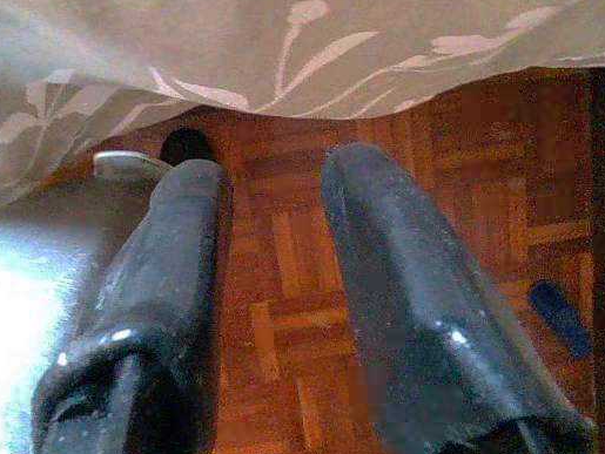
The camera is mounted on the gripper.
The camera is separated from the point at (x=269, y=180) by 25.2 inches.
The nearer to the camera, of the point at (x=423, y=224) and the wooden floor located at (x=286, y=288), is the point at (x=423, y=224).
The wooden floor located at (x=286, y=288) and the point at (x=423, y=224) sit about 24.6 inches from each other.
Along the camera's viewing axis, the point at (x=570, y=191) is 27.2 inches out.
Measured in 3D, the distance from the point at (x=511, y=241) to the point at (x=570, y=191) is 4.1 inches.
